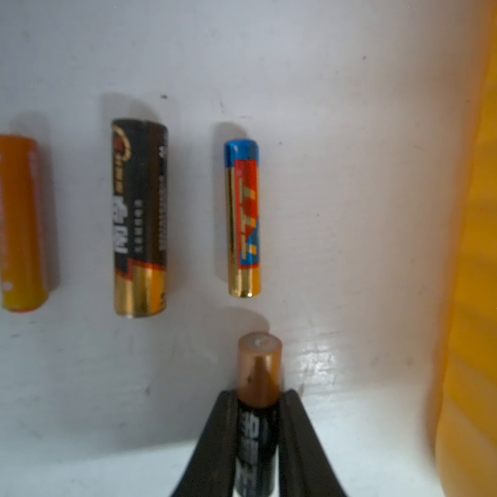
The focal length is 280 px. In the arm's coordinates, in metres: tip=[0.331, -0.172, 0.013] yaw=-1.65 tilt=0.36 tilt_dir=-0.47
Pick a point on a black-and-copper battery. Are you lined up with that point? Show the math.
Black-and-copper battery: pixel (137, 137)
Going straight down, the gripper lands at: (260, 401)
Offset right in the image ≈ -0.031 m
Offset up in the image ≈ 0.078 m
Image right, in the arm's axes = (cos(yaw), sin(yaw)) = (cos(-1.65), sin(-1.65)) = (-0.079, -0.997)
Image up, in the arm's axes = (-sin(yaw), cos(yaw)) = (0.997, -0.079)
Move = offset right × image right + offset up × image up = -0.031 × (-0.079, -0.997) + 0.078 × (0.997, -0.079) = (0.080, 0.025) m
Goal = tip + move = (0.331, -0.172) + (0.080, 0.025) = (0.411, -0.147) m
Distance to move = √(0.080² + 0.025²) = 0.084 m
Lined up (within 0.02 m)? 0.084 ≥ 0.02, so no
